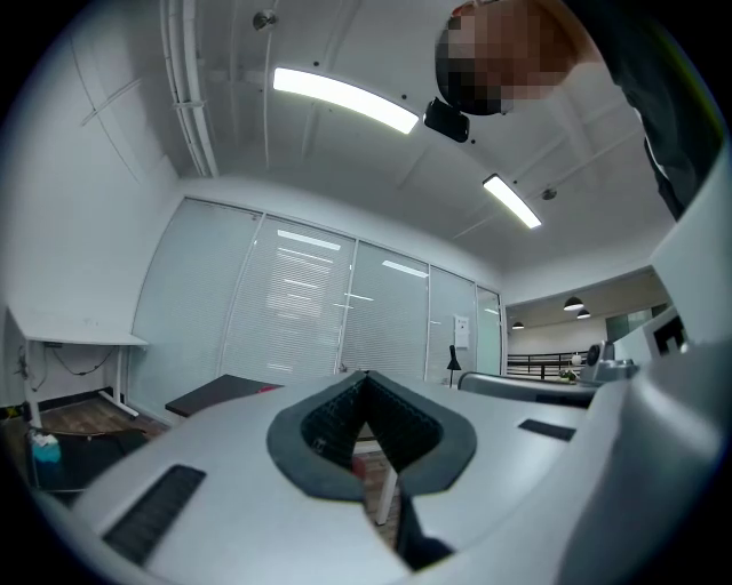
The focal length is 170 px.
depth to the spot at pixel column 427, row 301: 2.2 metres
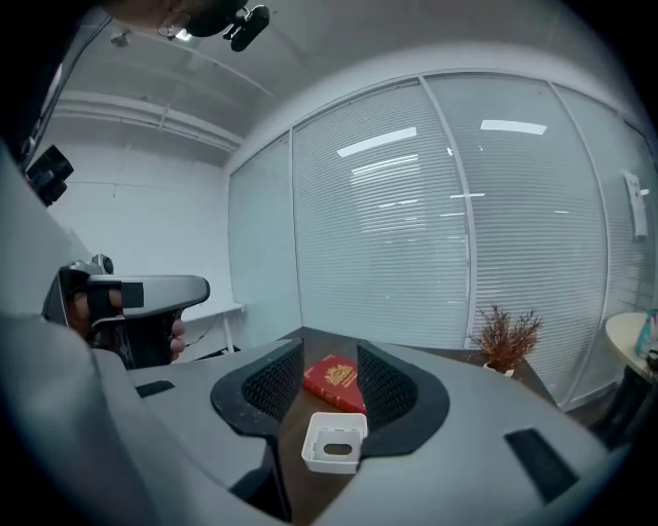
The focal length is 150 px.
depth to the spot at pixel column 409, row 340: 0.7 metres
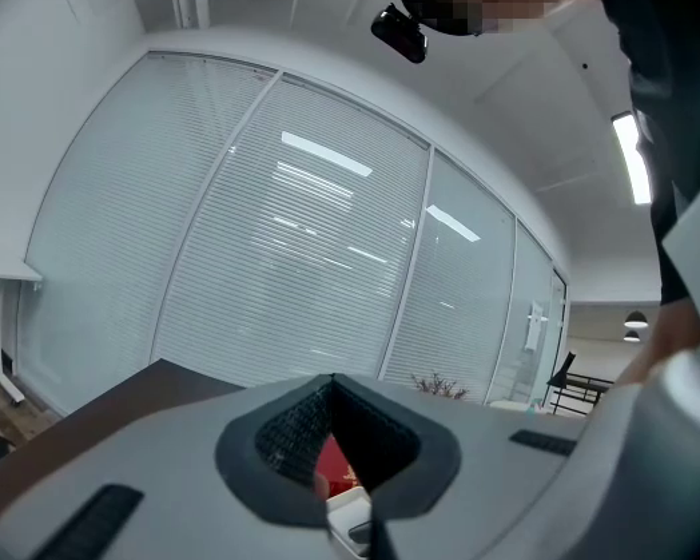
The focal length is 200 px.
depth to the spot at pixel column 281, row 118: 0.8 metres
